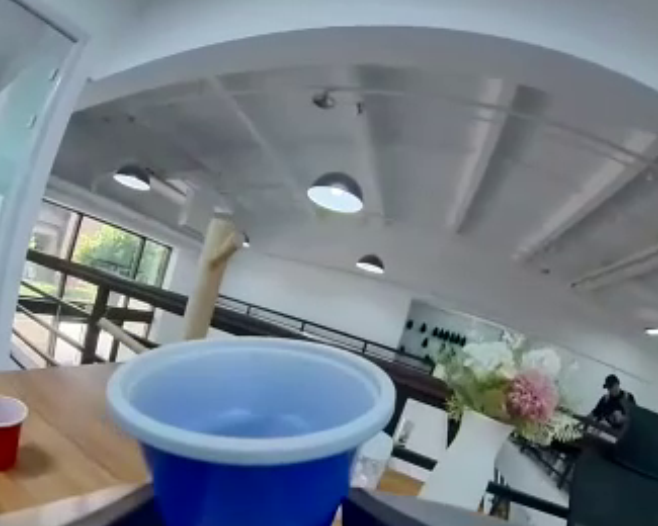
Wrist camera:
Weighing the surface at (19, 197) against the surface at (167, 472) for camera distance, the nearer is the surface at (167, 472).
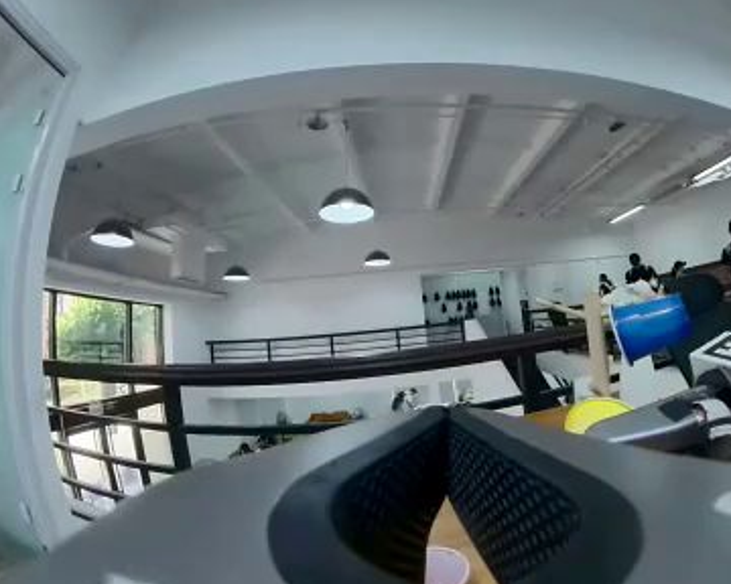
Weighing the surface at (260, 248) against the surface at (443, 161) for camera distance, the nearer is the surface at (443, 161).
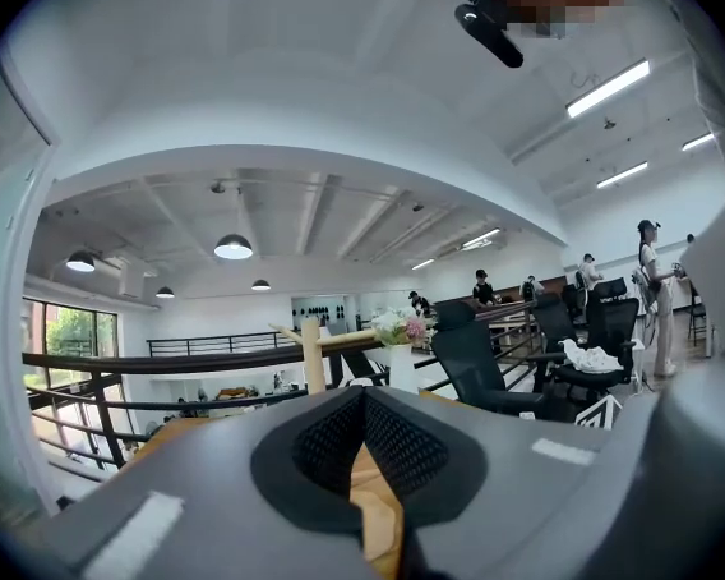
Weighing the surface at (264, 318) against the surface at (497, 165) for camera distance, the nearer is the surface at (497, 165).
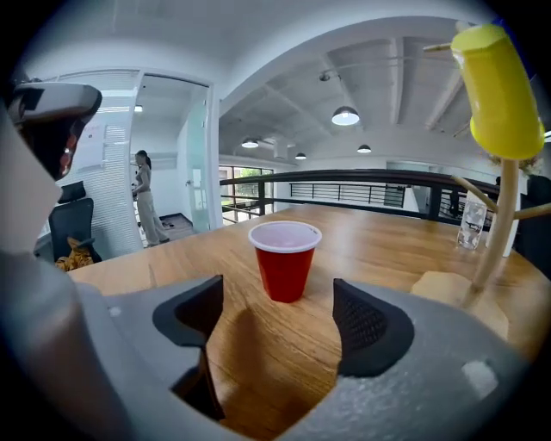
Weighing the surface at (286, 257) against the surface at (267, 132) for camera distance, the nearer is the surface at (286, 257).
